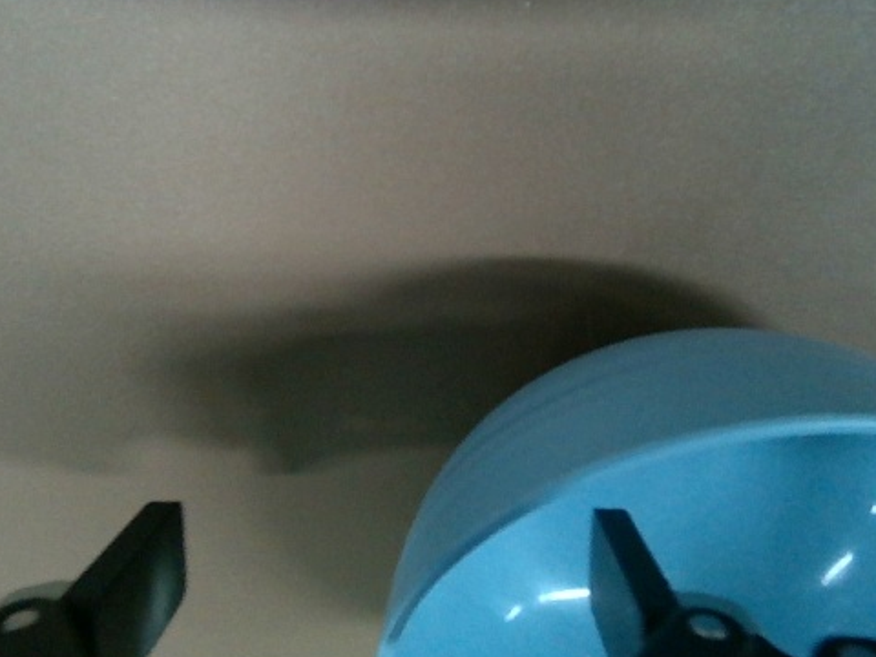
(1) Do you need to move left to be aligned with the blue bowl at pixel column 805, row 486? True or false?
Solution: False
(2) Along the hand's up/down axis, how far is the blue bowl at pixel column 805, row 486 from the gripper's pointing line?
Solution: 0.011m up
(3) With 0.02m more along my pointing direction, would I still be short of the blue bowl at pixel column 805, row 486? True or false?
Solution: False
